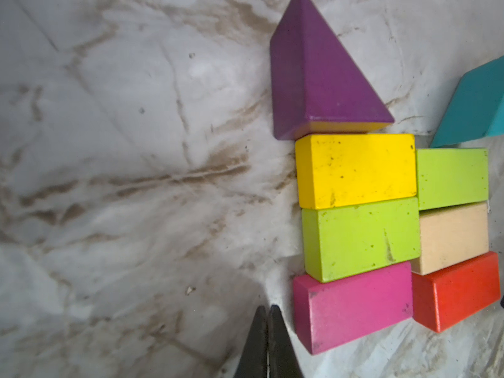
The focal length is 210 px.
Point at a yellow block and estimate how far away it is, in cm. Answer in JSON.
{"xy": [351, 169], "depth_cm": 9.4}
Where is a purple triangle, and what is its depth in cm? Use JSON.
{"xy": [322, 89], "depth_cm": 7.1}
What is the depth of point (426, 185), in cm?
11.0
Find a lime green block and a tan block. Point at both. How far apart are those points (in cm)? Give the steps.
Lime green block: pixel (357, 238), depth ≈ 9.6 cm
Tan block: pixel (454, 235), depth ≈ 11.9 cm
Gap across the image ≈ 6.4 cm
Depth gap = 11.9 - 9.6 = 2.3 cm
Distance = √(gap across the image² + depth gap²) = √(6.4² + 2.3²) = 6.8 cm
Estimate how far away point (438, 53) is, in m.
0.133
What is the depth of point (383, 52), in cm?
11.8
